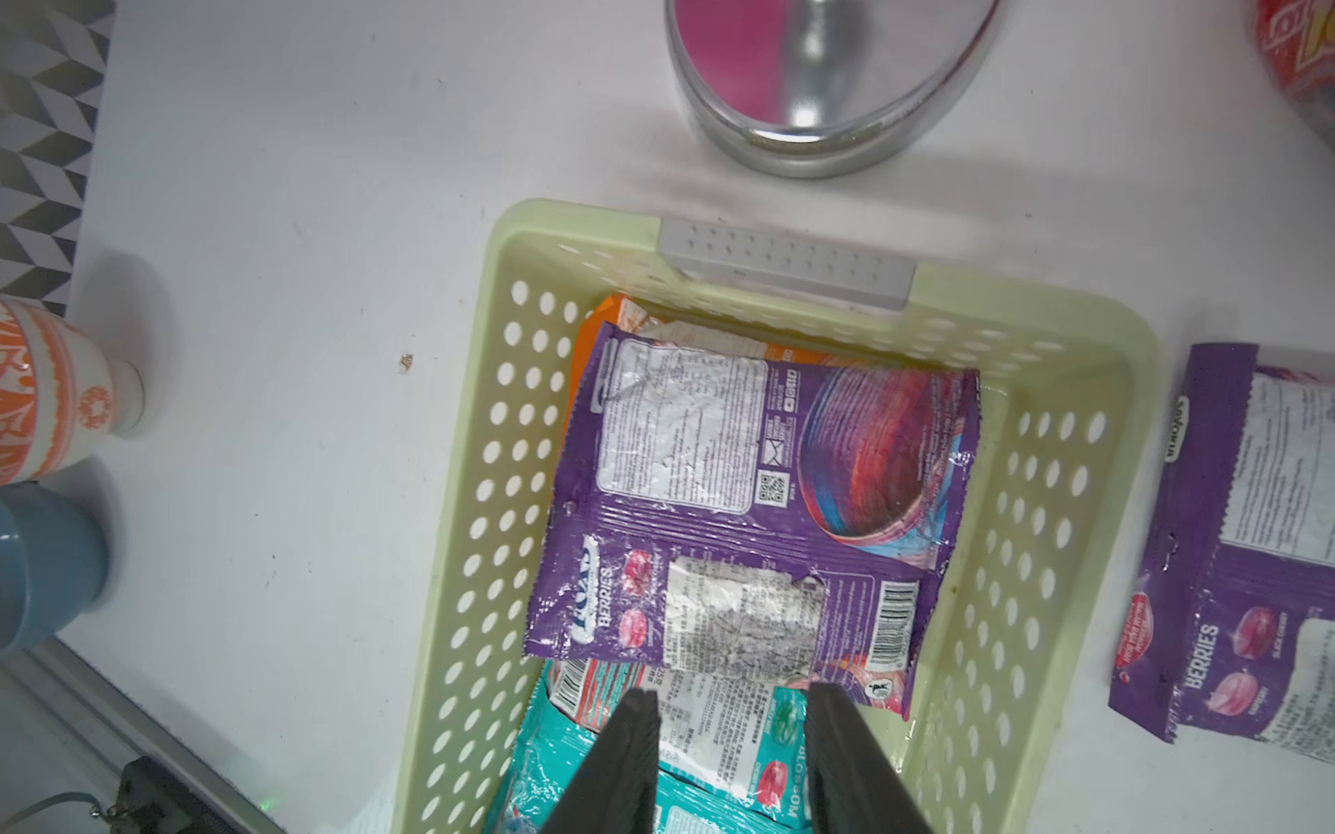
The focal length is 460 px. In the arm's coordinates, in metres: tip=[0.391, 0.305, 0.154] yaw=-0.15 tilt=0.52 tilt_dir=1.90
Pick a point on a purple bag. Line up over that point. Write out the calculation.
Purple bag: at (722, 506)
Where the gripper would land: (760, 567)
Offset right in the picture ≈ -0.015 m
Offset up in the picture ≈ 0.022 m
Picture right, in the arm's axes = (cos(yaw), sin(yaw)) = (cos(-0.15), sin(-0.15)) = (0.989, -0.149)
Picture up, in the arm's axes = (-sin(yaw), cos(yaw)) = (0.149, 0.989)
Move = offset right · picture right + offset up · picture up = -0.015 · (0.989, -0.149) + 0.022 · (0.149, 0.989) = (-0.012, 0.024) m
Goal = tip + move = (0.391, 0.305) + (-0.012, 0.024) = (0.379, 0.329) m
Length of the move = √((-0.012)² + 0.024²) = 0.027 m
Lined up already (within 0.02 m)? 0.027 ≥ 0.02, so no
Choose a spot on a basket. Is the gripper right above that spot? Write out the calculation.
Basket: at (462, 506)
Where the gripper would land: (760, 567)
Offset right in the picture ≈ -0.110 m
Offset up in the picture ≈ 0.023 m
Picture right, in the arm's axes = (cos(yaw), sin(yaw)) = (cos(-0.15), sin(-0.15)) = (0.989, -0.149)
Picture up, in the arm's axes = (-sin(yaw), cos(yaw)) = (0.149, 0.989)
Move = offset right · picture right + offset up · picture up = -0.110 · (0.989, -0.149) + 0.023 · (0.149, 0.989) = (-0.105, 0.039) m
Goal = tip + move = (0.391, 0.305) + (-0.105, 0.039) = (0.286, 0.344) m
Length of the move = √((-0.105)² + 0.039²) = 0.112 m
Lined up (within 0.02 m)? 0.112 ≥ 0.02, so no
